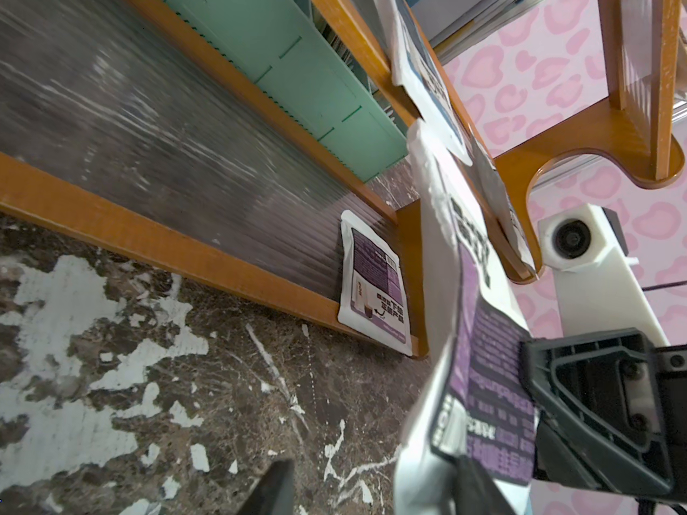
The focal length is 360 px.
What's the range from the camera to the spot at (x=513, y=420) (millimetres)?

114 mm

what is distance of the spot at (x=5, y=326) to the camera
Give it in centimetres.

16.1 cm

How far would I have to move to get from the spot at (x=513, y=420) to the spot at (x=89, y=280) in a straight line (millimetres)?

202 mm

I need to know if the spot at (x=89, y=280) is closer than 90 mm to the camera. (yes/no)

No

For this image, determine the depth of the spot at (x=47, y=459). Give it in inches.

6.1 in

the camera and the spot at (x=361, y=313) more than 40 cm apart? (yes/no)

No

